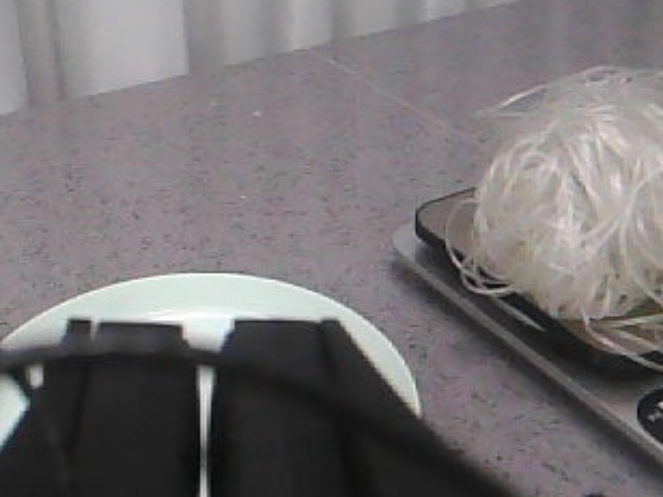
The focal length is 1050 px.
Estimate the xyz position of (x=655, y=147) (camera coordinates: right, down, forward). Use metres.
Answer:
(0.128, -0.041, 0.437)

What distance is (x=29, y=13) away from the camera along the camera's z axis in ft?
2.407

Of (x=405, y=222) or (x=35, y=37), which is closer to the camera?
(x=405, y=222)

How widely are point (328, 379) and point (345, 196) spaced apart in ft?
1.696

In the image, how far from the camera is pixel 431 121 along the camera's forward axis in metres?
0.707

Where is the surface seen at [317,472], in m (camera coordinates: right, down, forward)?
(-0.001, 0.019, 0.093)

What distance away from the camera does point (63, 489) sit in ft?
0.265

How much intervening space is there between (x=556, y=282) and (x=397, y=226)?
0.563ft

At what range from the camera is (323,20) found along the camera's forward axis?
84.8cm

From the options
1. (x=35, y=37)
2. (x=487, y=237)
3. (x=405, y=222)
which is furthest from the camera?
(x=35, y=37)

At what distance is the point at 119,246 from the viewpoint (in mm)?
569

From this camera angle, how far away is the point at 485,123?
27.78 inches

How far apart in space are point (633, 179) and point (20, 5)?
47.2 centimetres

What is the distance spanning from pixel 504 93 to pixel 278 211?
228 millimetres

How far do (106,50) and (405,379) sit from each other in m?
0.434

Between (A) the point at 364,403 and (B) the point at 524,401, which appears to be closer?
(A) the point at 364,403

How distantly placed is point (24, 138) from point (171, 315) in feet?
0.848

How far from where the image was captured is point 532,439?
17.19 inches

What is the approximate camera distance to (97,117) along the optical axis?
0.723 metres

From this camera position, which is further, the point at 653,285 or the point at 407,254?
the point at 407,254

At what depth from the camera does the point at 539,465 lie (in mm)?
424

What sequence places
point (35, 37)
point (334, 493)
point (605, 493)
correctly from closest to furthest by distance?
point (334, 493) < point (605, 493) < point (35, 37)

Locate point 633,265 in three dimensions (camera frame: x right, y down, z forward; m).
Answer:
(0.114, 0.006, 0.423)
